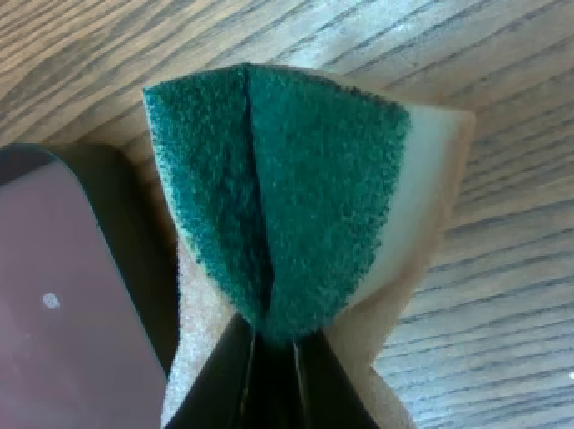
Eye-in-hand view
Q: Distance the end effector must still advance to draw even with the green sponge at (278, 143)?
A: 0.6 cm or so.
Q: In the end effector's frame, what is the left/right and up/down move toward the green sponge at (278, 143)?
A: Go 0.1 cm right and 3.6 cm up.
